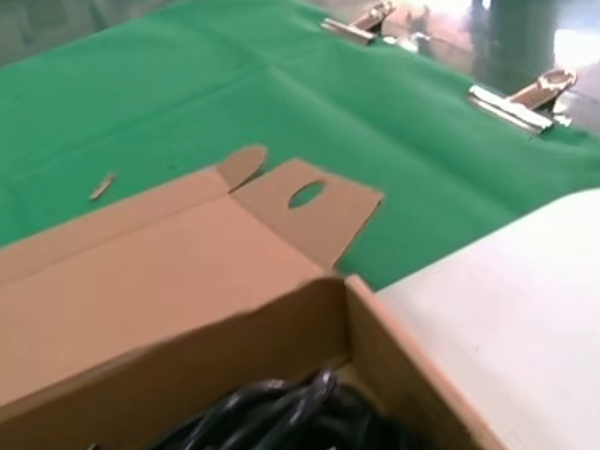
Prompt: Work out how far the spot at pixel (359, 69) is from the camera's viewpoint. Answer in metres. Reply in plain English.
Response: The spot at pixel (359, 69) appears at a camera distance of 0.572 meters.

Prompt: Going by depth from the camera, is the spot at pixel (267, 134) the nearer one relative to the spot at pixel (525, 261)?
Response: nope

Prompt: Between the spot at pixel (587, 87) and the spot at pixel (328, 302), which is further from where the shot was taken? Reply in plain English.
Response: Of the spot at pixel (328, 302) and the spot at pixel (587, 87), the one sitting further away is the spot at pixel (587, 87).

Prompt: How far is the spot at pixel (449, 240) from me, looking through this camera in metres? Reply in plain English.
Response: From where the picture was taken, the spot at pixel (449, 240) is about 0.379 meters away.

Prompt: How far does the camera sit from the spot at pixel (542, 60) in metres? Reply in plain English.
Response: The z-distance from the camera to the spot at pixel (542, 60) is 2.259 meters.

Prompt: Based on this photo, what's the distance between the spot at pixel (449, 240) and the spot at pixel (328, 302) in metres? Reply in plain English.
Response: As the crow flies, the spot at pixel (449, 240) to the spot at pixel (328, 302) is 0.121 meters.

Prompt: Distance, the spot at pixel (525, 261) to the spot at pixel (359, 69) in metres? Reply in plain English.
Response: From the spot at pixel (525, 261) to the spot at pixel (359, 69) it is 0.281 meters.

